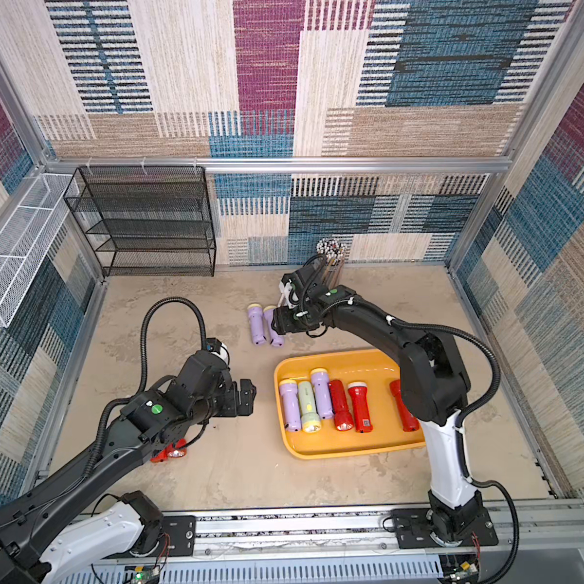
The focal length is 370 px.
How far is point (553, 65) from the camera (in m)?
0.785
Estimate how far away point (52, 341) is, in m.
0.997
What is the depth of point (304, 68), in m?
0.796
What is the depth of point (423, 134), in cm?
92.1
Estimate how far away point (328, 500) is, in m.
0.792
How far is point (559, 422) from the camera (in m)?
0.835
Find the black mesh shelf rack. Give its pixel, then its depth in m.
(137, 217), 1.110 m
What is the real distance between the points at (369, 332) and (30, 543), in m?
0.548
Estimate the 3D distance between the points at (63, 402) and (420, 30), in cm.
121.0
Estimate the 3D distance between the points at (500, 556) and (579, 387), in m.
0.381
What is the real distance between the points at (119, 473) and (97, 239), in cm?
85.6
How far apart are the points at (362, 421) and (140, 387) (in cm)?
52.4
